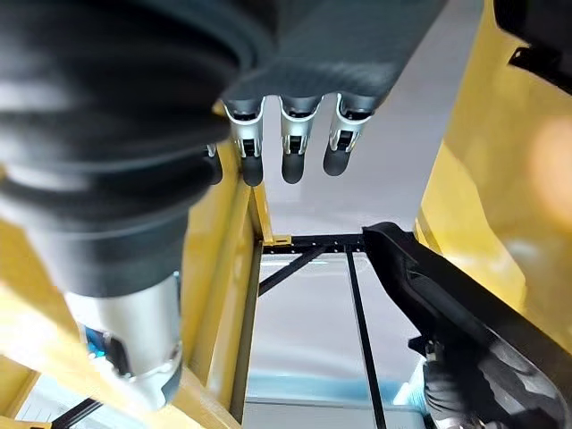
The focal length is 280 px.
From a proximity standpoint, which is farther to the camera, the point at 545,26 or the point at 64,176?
the point at 545,26

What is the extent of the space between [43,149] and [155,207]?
21 millimetres

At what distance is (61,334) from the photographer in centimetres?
10.6

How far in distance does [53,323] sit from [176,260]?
0.06 m

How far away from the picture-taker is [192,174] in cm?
6.6

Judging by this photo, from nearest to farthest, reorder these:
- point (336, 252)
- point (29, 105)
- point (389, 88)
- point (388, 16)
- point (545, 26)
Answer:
point (29, 105), point (388, 16), point (389, 88), point (545, 26), point (336, 252)

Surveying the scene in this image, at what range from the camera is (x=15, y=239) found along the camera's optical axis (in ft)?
0.28

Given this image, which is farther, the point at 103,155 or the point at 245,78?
the point at 245,78

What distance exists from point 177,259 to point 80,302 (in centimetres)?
2.5

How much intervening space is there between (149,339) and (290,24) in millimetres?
88

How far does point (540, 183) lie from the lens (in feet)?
0.88

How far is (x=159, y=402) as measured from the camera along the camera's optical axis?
94 mm

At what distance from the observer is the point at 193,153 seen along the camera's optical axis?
0.07m

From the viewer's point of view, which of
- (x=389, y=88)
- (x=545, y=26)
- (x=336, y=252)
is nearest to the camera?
(x=389, y=88)

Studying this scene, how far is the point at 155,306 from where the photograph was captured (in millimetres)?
78

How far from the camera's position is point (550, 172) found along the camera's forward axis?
254mm

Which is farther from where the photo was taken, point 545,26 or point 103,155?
point 545,26

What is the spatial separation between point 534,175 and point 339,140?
0.24m

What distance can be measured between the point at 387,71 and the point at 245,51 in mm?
48

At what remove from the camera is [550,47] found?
21.1cm

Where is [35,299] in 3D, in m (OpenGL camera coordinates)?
(-0.077, -0.023, -0.092)

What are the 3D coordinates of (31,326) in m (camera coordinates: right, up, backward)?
(-0.088, -0.036, -0.103)

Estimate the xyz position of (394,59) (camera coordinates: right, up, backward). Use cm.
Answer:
(3.4, 4.8, -8.0)
